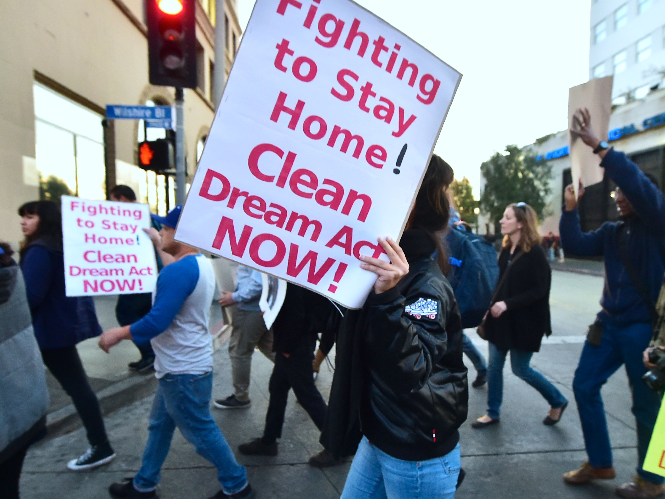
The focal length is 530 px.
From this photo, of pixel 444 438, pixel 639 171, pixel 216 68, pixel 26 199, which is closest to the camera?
pixel 444 438

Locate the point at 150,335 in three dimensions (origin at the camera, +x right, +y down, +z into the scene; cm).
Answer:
(-100, 48, 297)

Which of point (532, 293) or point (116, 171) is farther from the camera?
point (116, 171)

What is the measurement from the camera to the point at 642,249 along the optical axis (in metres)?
3.24

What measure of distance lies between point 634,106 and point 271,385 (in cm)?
2545

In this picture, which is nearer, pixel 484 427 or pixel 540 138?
pixel 484 427

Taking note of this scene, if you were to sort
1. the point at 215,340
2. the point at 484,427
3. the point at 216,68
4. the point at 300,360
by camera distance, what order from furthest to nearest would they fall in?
the point at 216,68, the point at 215,340, the point at 484,427, the point at 300,360

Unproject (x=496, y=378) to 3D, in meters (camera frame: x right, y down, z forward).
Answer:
(1.45, 1.14, 4.57)

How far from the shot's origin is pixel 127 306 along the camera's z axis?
611cm

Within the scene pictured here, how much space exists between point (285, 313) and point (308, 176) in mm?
1921

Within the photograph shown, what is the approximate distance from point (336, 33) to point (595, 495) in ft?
10.8

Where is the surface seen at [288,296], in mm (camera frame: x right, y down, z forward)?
(-291, 322, 3578)

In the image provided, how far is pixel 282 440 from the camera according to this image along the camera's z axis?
4346mm

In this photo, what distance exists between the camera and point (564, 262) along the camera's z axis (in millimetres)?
26560

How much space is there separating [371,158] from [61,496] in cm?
314

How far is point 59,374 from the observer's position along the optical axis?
3764 mm

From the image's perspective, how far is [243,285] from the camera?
4455mm

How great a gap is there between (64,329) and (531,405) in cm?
415

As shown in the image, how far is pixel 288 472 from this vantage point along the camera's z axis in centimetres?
379

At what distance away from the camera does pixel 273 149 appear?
185 cm

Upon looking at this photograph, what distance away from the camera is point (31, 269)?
3.74 m

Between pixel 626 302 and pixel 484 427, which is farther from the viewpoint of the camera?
pixel 484 427

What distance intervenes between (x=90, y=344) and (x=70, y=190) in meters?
4.01
